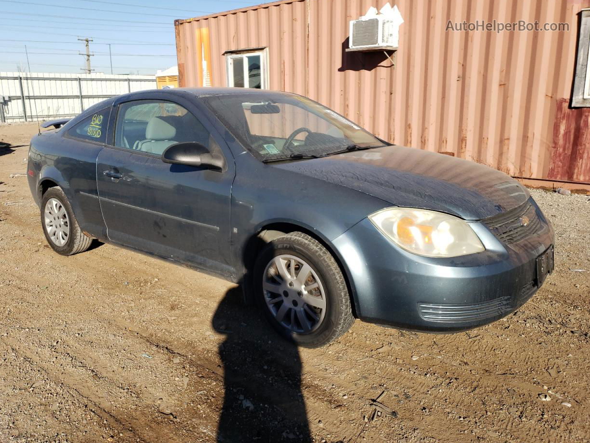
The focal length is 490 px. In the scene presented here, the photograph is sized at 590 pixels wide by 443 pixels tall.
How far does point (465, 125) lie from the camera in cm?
746

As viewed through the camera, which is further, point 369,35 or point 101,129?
point 369,35

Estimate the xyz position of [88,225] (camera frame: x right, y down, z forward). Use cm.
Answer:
(-181, 4, 429)

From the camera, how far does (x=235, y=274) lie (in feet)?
10.8

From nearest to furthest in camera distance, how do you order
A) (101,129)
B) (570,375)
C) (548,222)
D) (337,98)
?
(570,375) < (548,222) < (101,129) < (337,98)

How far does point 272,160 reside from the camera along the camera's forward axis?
3216 mm

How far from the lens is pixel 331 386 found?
2.65 meters

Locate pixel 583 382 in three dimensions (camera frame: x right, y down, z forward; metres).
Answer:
(1.54, 0.86, 2.63)

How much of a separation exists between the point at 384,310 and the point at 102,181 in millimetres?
2555

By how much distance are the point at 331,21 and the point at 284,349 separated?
6977mm

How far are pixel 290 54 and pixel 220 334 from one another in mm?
7062

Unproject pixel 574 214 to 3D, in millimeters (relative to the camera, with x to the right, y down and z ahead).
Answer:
(3355, -81, 5892)

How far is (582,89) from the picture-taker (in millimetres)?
6553

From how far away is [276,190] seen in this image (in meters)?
3.01

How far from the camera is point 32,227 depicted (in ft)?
19.0

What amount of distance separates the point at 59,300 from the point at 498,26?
6.62 meters

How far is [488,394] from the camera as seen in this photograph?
2564 millimetres

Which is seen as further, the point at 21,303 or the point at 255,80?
the point at 255,80

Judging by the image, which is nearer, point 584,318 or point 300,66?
point 584,318

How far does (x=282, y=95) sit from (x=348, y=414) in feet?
8.97

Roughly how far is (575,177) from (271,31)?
19.1ft

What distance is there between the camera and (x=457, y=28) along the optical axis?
23.9 ft

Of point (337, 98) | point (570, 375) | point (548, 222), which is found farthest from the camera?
point (337, 98)
